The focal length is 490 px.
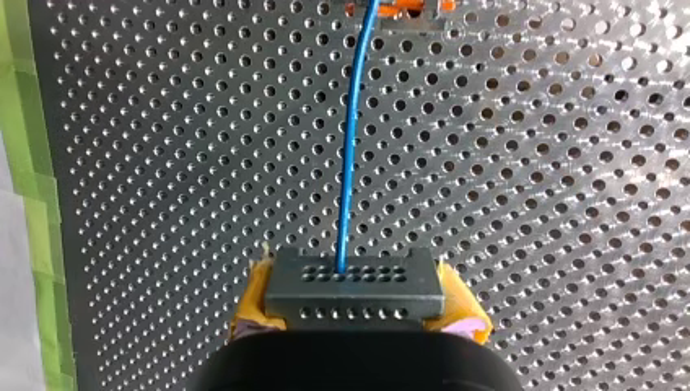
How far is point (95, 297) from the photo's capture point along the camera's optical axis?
0.49m

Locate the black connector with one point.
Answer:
(353, 282)

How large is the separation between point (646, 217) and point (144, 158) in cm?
39.0

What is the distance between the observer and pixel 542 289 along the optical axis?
0.37 metres

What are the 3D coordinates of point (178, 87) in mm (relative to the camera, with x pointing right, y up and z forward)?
(-134, 97, 390)

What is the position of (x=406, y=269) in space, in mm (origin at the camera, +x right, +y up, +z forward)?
(14, -14, 117)

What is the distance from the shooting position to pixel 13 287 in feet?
1.71

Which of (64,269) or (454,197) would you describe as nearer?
(454,197)

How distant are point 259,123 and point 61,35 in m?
0.18

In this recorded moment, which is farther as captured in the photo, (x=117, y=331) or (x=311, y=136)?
(x=117, y=331)

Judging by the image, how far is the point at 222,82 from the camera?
1.253 ft

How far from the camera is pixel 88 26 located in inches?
15.48

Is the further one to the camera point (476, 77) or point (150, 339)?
point (150, 339)

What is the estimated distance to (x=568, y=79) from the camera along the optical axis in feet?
1.04

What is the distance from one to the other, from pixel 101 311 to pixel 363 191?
1.016 feet

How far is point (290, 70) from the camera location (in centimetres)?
36.2

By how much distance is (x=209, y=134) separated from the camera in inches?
15.64

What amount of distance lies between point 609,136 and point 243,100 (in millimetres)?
261
